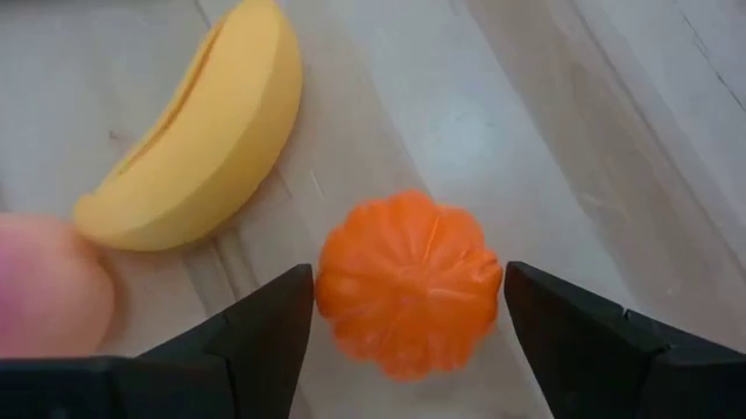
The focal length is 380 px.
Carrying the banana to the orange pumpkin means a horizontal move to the right in the frame.
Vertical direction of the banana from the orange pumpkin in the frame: up
